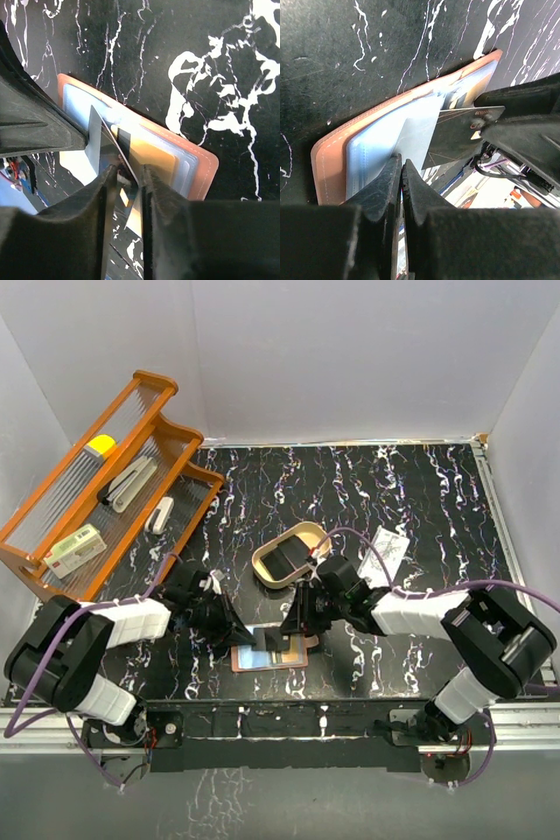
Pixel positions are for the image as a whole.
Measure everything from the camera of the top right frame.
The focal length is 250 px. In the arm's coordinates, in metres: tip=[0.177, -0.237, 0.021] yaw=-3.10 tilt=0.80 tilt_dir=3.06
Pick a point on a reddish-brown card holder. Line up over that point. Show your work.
Reddish-brown card holder: pixel (329, 161)
Where the gripper would land: (389, 151)
Gap right in the picture ≈ -0.035 m
Gap up in the picture ≈ 0.041 m (measured parallel to the ground, though from here the point appears below the landing spot)
Picture right, in the arm's axes = (cos(yaw), sin(yaw)) = (cos(-3.10), sin(-3.10)) = (-0.999, -0.042)
Picture up, in the arm's axes = (-sin(yaw), cos(yaw)) = (0.042, -0.999)
Move = gap right · picture right + gap up · picture up = -0.035 · (-0.999, -0.042) + 0.041 · (0.042, -0.999) = (0.037, -0.039) m
Goal = tip + move = (0.177, -0.237) + (0.037, -0.039) = (0.214, -0.276) m
Length of the move = √(0.037² + (-0.039)²) = 0.054 m
Lined up before the move (within 0.02 m)? 0.054 ≥ 0.02, so no
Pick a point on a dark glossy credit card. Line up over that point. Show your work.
Dark glossy credit card: pixel (463, 129)
Where the gripper would land: (389, 151)
Gap right in the picture ≈ 0.048 m
Gap up in the picture ≈ -0.004 m
Picture right, in the arm's axes = (cos(yaw), sin(yaw)) = (cos(-3.10), sin(-3.10)) = (-0.999, -0.042)
Picture up, in the arm's axes = (-sin(yaw), cos(yaw)) = (0.042, -0.999)
Move = gap right · picture right + gap up · picture up = 0.048 · (-0.999, -0.042) + (-0.004) · (0.042, -0.999) = (-0.048, 0.002) m
Goal = tip + move = (0.177, -0.237) + (-0.048, 0.002) = (0.129, -0.235) m
Length of the move = √((-0.048)² + 0.002²) = 0.048 m
Lined up before the move (within 0.02 m)? 0.048 ≥ 0.02, so no
